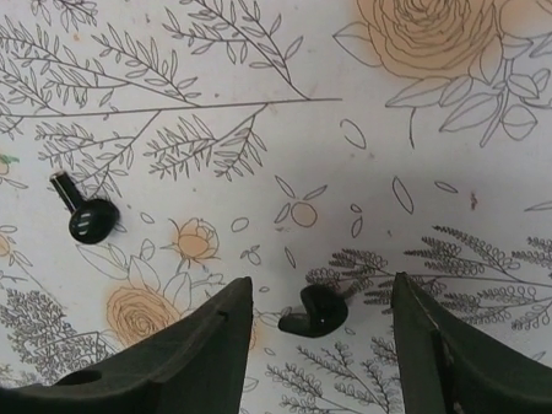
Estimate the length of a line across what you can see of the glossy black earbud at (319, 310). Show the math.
True size ≈ 2.1 cm
Opposite edges: (301, 335), (334, 291)
Apparent size = √((334 − 301)² + (335 − 291)²) = 55 px
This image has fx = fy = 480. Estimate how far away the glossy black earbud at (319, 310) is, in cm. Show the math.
Depth = focal length × true size / apparent size = 480 × 2.1 / 55 = 18.3 cm
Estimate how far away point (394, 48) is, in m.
0.135
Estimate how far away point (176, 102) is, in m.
0.162
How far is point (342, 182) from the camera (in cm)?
15.7
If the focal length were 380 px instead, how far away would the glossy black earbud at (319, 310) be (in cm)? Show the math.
Depth = focal length × true size / apparent size = 380 × 2.1 / 55 = 14.5 cm
